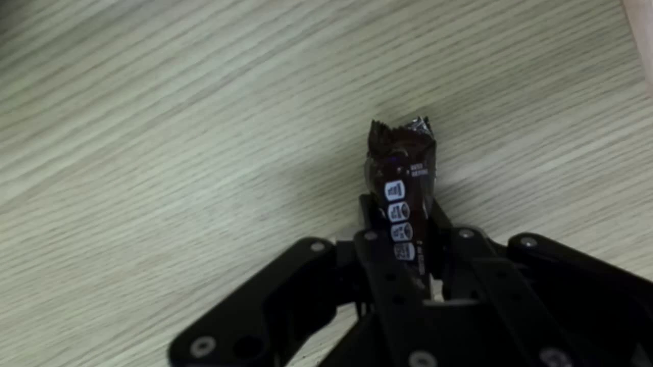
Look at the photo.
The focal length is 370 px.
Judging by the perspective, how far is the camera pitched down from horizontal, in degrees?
about 76 deg

